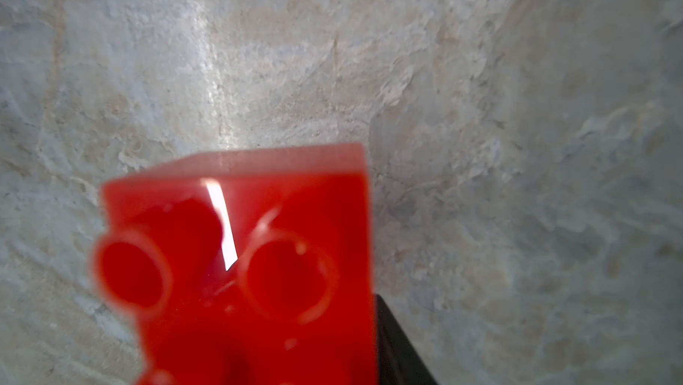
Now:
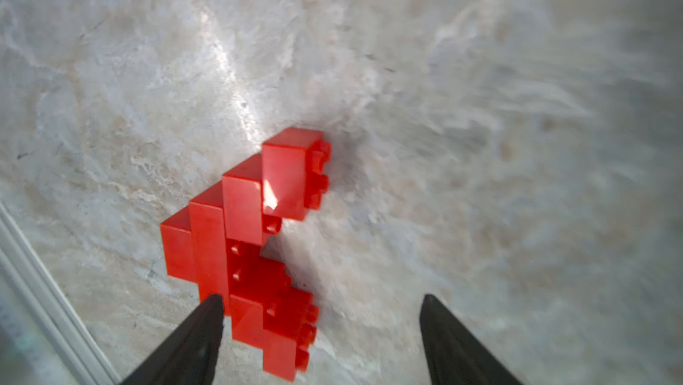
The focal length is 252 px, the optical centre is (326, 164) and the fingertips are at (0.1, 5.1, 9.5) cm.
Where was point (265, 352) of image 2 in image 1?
out of view
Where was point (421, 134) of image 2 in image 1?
[527, 226]
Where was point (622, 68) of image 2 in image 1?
out of view
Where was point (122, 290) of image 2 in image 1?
[45, 322]
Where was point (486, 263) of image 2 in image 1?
[550, 376]
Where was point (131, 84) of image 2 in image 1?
[153, 57]
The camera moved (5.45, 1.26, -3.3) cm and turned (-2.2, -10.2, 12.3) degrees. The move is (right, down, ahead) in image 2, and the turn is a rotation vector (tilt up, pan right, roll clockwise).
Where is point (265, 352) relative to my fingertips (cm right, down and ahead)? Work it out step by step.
In image 1: out of view, so can't triangulate
Depth by eye ≈ 13.9 cm
Right of the camera ≈ -3.3 cm
Down from the camera ≈ 9.7 cm
Offset = (right, down, depth) - fingertips = (-3.3, 9.7, 13.9) - (0.1, 5.1, 9.5) = (-3.4, 4.6, 4.4) cm
Is that point where the fingertips would close? no
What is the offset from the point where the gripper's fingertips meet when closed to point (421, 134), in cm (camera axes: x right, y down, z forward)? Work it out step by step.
In image 1: (527, 226)
Lens distortion: small
Corrected for the turn = (527, 226) rotated by (2.2, 10.2, -12.3) degrees = (622, 169)
Shift in x = 622 - 421 = 201 px
Pixels from centre = 622 - 326 = 296 px
Depth = (focal length × move right - pixels from centre × move ahead) / shift = (252 × 5.45 - 296 × (-3.3)) / 201 = (1373.4 - (-976.8)) / 201 = 2350.2 / 201 = 11.7 cm
Right of the camera = (x - centre x) × depth / focal length = (421 - 326) × 11.7 / 252 = 4.4 cm
Down from the camera = (y - centre y) × depth / focal length = (134 - 164) × 11.7 / 252 = -1.4 cm
Offset = (right, down, depth) - fingertips = (4.4, -1.4, 11.7) - (0.1, 5.1, 9.5) = (4.3, -6.5, 2.2) cm
Is that point where the fingertips would close? no
